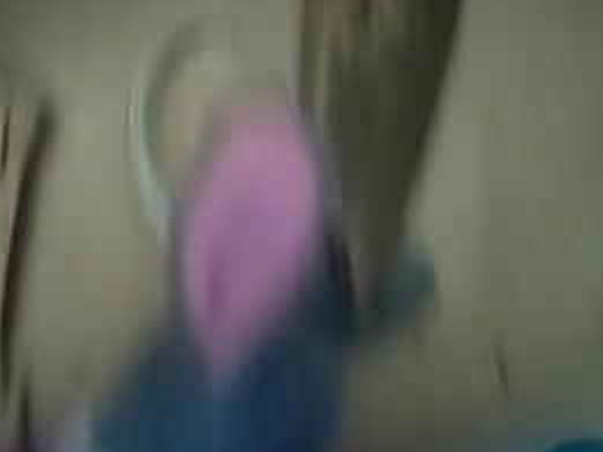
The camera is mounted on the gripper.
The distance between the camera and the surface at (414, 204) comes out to twelve centimetres.
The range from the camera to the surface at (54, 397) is eleven centimetres.
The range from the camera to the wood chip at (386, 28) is eleven centimetres.
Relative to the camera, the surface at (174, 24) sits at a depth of eleven centimetres.
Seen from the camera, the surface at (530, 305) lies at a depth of twelve centimetres.
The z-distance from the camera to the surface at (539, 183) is twelve centimetres.
